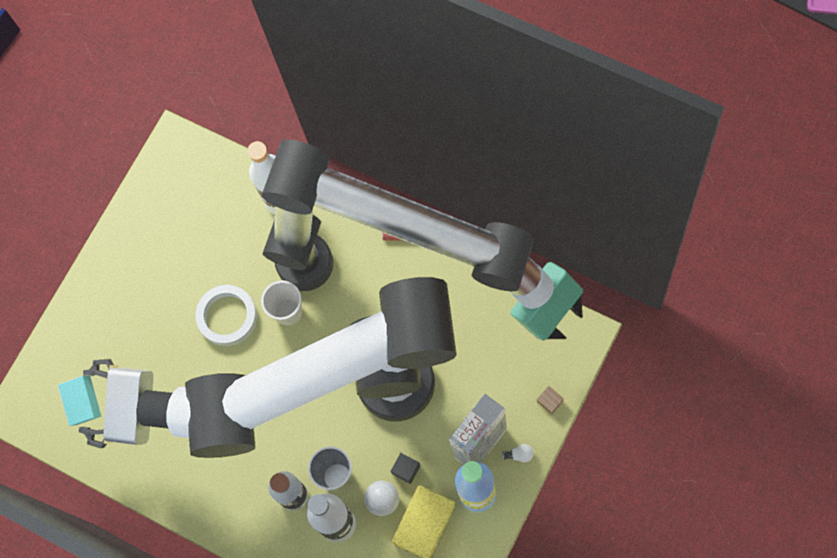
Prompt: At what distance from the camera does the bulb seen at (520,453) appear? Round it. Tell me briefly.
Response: Roughly 2.4 meters from the viewpoint.

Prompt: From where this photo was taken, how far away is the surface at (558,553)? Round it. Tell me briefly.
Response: Maybe 3.2 meters.

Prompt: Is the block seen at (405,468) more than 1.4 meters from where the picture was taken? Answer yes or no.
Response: yes

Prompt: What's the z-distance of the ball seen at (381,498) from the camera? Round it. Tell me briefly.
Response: Close to 2.3 meters.

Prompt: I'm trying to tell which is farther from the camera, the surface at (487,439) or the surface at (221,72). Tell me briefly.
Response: Probably the surface at (221,72).

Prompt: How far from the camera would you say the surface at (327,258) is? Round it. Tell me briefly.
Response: Roughly 2.5 meters.

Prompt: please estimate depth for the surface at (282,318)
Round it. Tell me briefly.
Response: That's 2.4 meters.

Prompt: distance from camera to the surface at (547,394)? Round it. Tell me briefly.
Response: Close to 2.4 meters.

